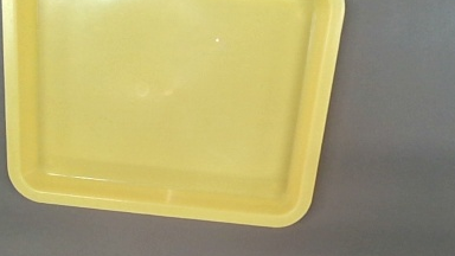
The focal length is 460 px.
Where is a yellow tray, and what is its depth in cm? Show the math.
Position in the image: (168, 77)
Opposite edges: (5, 68), (328, 100)
Span in the image = √((328 − 5)² + (100 − 68)²) = 325 px
Real span ≈ 33.1 cm
Distance = focal length × real span ÷ span in the image = 460 × 33.1 ÷ 325 = 46.8 cm
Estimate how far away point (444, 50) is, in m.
0.473
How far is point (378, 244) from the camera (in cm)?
54.0
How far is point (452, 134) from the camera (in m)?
0.499
